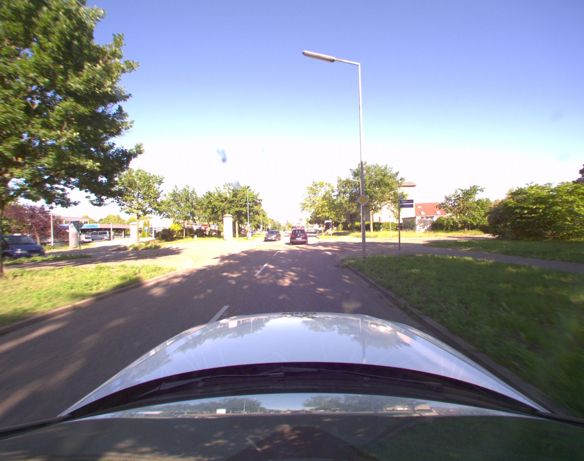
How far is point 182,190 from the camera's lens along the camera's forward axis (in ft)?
121

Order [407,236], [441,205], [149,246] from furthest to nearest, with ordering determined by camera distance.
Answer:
[441,205] → [407,236] → [149,246]

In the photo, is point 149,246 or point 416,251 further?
point 149,246

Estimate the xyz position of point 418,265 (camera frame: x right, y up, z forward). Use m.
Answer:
(4.02, -1.18, 7.16)

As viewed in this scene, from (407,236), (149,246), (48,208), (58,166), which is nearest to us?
(58,166)

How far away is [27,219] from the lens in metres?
27.3

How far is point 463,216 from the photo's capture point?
30132 mm

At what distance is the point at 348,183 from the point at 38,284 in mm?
33289

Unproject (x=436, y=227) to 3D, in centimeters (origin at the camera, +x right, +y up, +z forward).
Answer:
(2286, 30, 3568)

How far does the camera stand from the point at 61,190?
9.66 m

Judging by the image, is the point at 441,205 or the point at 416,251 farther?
the point at 441,205

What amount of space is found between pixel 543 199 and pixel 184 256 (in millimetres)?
23713

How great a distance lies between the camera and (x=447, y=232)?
31248 millimetres

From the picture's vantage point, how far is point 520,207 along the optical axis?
14277mm

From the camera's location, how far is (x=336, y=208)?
133 ft

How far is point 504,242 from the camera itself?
45.6 ft

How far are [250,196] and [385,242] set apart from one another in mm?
24935

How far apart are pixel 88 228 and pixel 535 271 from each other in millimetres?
80022

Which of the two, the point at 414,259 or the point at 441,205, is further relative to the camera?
the point at 441,205

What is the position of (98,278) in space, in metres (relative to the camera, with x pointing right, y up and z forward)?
(-6.52, -1.60, 7.20)

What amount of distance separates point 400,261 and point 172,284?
26.1ft

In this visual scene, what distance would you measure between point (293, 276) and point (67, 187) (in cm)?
1087

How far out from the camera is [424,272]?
6.35 metres
